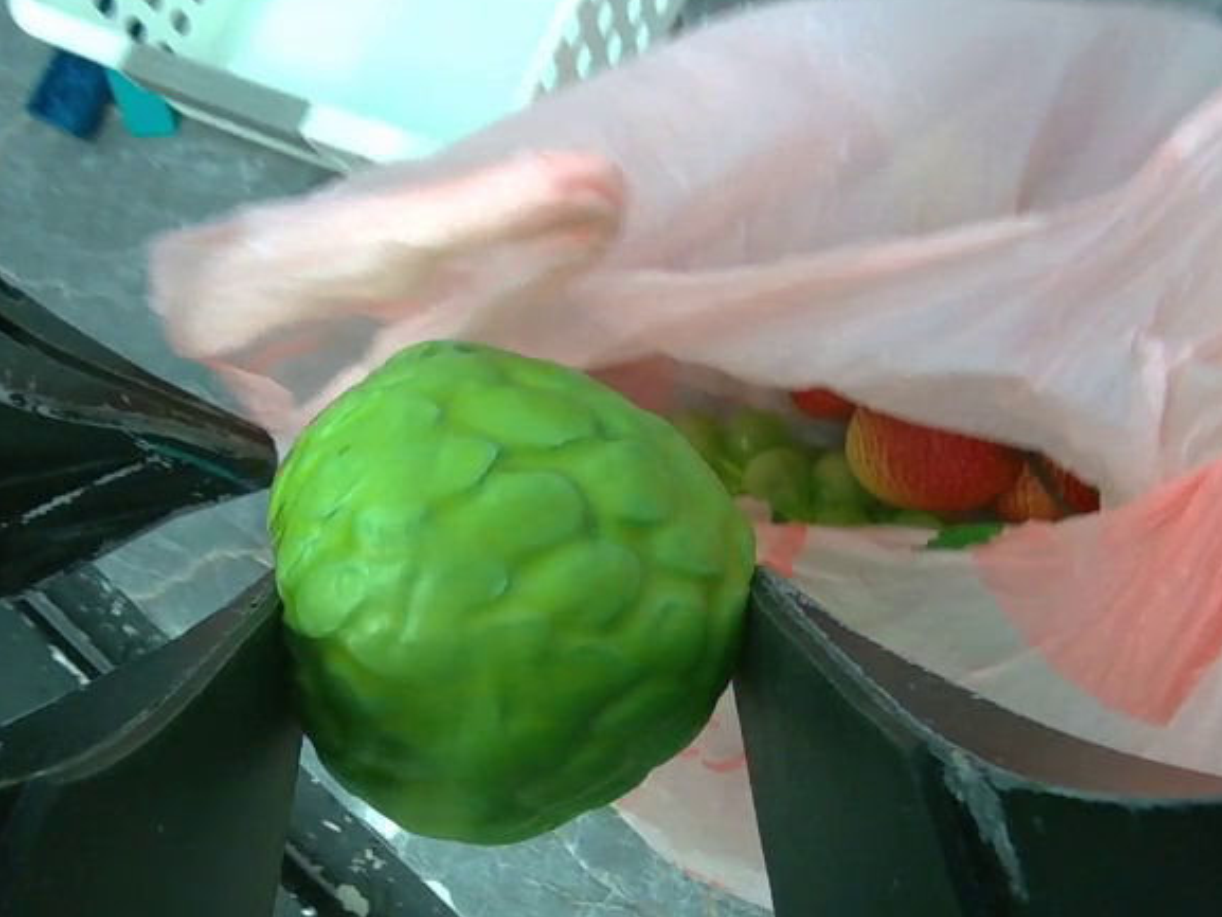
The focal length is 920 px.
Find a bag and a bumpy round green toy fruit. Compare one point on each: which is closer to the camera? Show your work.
Bag: at (1189, 244), depth ~ 15.7 cm
Bumpy round green toy fruit: at (509, 530), depth ~ 11.3 cm
Comparison: 11.3 < 15.7
Closer: bumpy round green toy fruit
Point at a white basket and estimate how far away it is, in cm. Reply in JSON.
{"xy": [348, 64], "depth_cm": 36.6}
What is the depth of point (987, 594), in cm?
17.2
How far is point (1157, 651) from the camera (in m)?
0.145
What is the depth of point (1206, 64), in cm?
20.3
